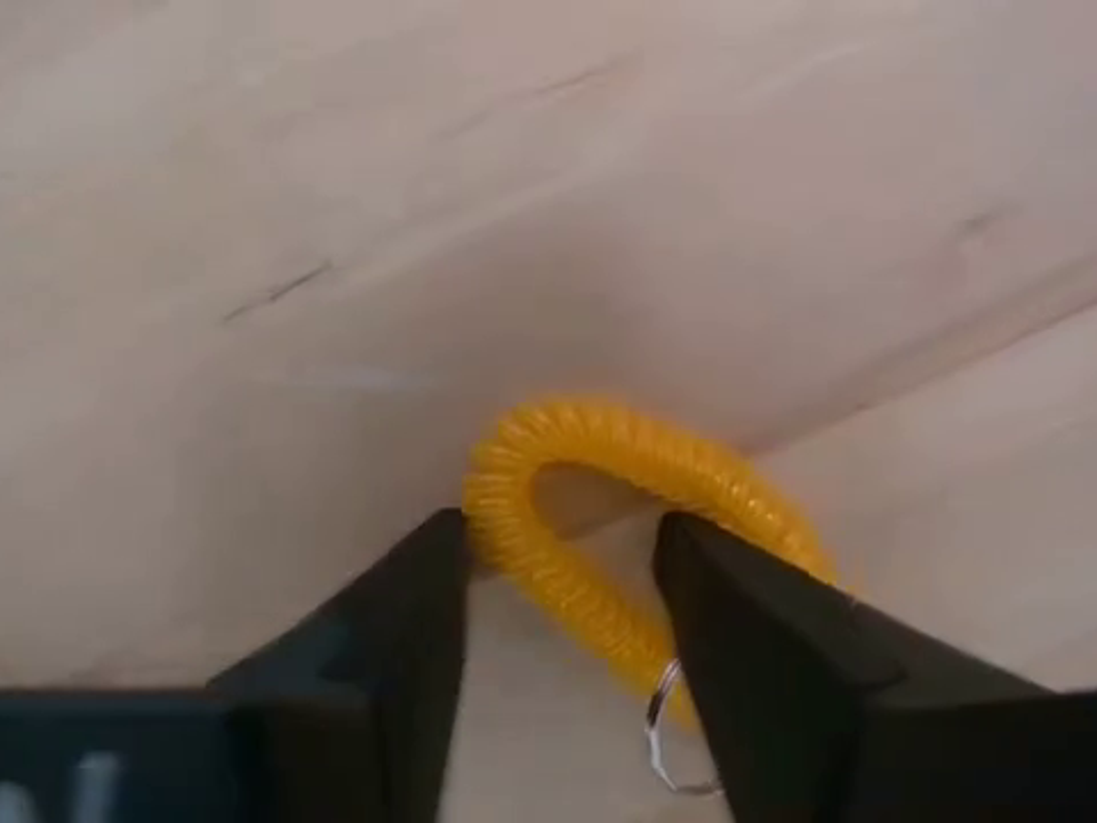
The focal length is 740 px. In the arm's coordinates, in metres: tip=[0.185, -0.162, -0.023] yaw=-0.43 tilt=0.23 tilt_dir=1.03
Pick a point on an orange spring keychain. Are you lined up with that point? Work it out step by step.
Orange spring keychain: at (625, 515)
Going straight down, the gripper lands at: (572, 547)
Offset right in the picture ≈ 0.006 m
Offset up in the picture ≈ 0.005 m
Picture right, in the arm's axes = (cos(yaw), sin(yaw)) = (cos(-0.43), sin(-0.43)) = (0.909, -0.417)
Picture up, in the arm's axes = (-sin(yaw), cos(yaw)) = (0.417, 0.909)
Move = offset right · picture right + offset up · picture up = 0.006 · (0.909, -0.417) + 0.005 · (0.417, 0.909) = (0.008, 0.002) m
Target = tip + move = (0.185, -0.162) + (0.008, 0.002) = (0.193, -0.160) m
Distance to move = √(0.008² + 0.002²) = 0.008 m
Lined up (within 0.02 m)? 0.008 < 0.02, so yes
